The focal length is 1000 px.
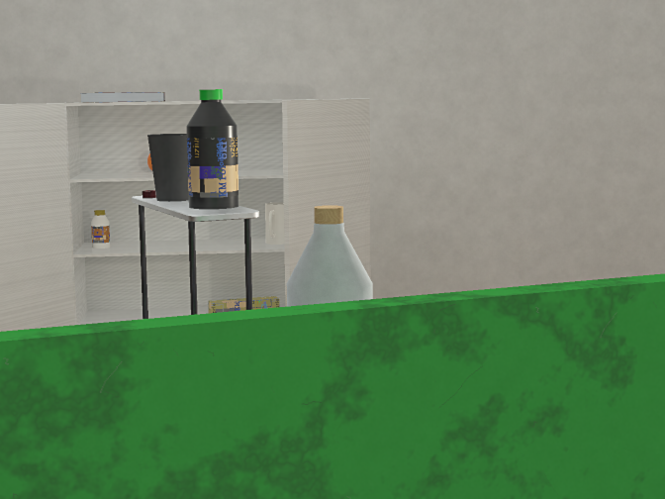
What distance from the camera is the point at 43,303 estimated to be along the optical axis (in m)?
2.60

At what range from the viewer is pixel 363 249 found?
107.55 inches

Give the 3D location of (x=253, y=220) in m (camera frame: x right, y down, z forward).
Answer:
(-0.232, -0.086, 2.953)

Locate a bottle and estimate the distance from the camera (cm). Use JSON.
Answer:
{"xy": [212, 154], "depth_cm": 126.7}

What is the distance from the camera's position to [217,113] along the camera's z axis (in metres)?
1.27

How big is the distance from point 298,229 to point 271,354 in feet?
6.46

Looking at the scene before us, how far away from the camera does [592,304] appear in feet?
1.80

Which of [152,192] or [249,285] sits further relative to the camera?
[152,192]

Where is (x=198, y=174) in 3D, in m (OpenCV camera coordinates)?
(-0.171, -0.095, 1.275)

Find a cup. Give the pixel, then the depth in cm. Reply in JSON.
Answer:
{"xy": [169, 166], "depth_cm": 136.7}

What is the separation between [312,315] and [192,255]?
2.533ft

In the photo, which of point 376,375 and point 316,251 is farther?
point 316,251

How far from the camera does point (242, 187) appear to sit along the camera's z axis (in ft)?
9.63

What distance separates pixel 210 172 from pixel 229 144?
1.74 inches

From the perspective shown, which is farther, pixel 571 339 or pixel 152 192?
pixel 152 192

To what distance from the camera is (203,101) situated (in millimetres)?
1280

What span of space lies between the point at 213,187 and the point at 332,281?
1.113ft

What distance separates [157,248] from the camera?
278.6 cm

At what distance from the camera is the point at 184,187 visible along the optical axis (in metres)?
1.38
